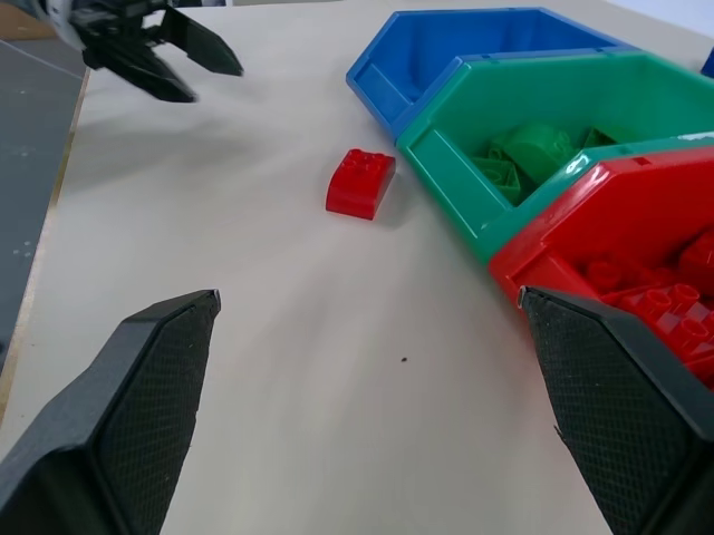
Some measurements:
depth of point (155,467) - 0.067 m
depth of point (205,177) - 0.320 m
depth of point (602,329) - 0.073 m
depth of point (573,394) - 0.080 m
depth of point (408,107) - 0.294 m
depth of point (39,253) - 0.247 m
